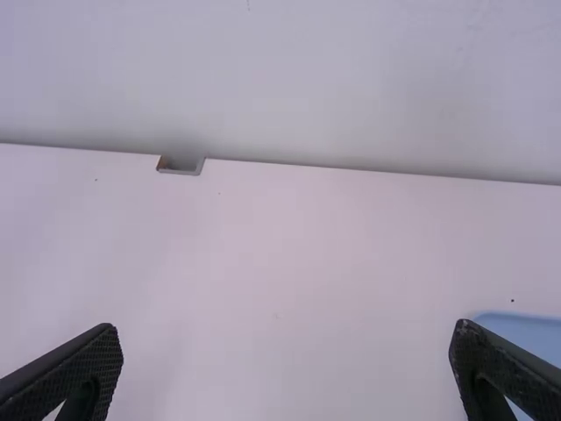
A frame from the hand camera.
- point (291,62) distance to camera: 37 centimeters
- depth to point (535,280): 37 centimeters
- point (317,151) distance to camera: 47 centimeters
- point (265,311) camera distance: 37 centimeters
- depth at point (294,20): 33 centimeters
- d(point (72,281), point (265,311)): 23 centimeters
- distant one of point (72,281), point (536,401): point (72,281)
